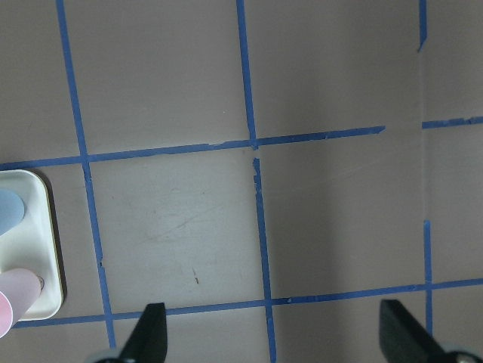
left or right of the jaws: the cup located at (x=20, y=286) left
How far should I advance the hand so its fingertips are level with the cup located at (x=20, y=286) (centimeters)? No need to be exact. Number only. 29
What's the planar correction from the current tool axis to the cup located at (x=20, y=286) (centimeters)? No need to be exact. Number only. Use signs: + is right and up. (-31, -12)
